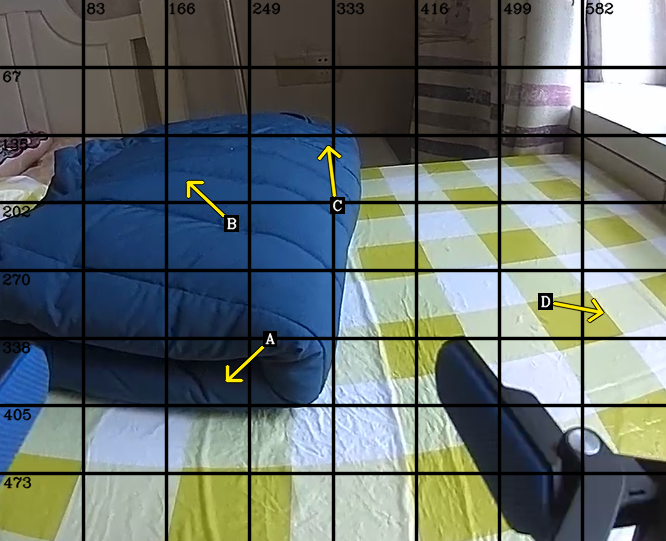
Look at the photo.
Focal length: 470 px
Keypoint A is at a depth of 26 centimeters.
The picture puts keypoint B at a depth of 30 centimeters.
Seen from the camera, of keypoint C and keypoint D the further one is keypoint C.
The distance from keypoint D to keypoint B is 32 centimeters.
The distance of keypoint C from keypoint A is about 26 centimeters.
